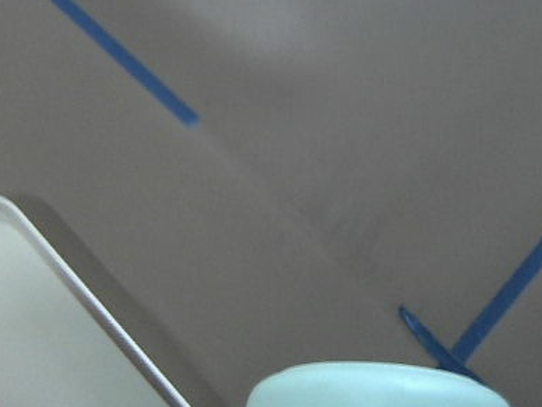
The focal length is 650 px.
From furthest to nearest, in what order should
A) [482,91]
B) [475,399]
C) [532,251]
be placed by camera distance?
1. [482,91]
2. [532,251]
3. [475,399]

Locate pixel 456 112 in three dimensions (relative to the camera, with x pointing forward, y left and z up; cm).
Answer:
(38.7, -11.3, 5.5)

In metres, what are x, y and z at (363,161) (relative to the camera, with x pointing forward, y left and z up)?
(0.388, -0.056, 0.025)

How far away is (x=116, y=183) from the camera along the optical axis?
0.41 m

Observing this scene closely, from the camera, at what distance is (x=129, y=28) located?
0.43 meters

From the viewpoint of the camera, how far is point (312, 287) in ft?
1.23

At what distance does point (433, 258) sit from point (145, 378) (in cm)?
17.5

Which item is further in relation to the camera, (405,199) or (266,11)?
(266,11)

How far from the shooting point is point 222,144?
0.40 m

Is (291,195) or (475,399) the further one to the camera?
(291,195)

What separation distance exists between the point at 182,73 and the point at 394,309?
0.652ft

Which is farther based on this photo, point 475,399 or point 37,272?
point 37,272

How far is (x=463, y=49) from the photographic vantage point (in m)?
0.40

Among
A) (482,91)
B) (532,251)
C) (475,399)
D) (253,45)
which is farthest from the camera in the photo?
(253,45)

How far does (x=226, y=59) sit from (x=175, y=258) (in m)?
0.13

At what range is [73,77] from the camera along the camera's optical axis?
429mm

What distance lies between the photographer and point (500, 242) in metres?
0.36

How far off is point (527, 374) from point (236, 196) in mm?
192

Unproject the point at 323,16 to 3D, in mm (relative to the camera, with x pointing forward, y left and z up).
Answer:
(415, -34, 122)

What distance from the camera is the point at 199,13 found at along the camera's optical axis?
42.8 centimetres

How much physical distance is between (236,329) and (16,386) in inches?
5.04

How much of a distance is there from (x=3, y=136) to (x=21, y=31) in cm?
7.4

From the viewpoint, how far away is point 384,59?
40.2 cm
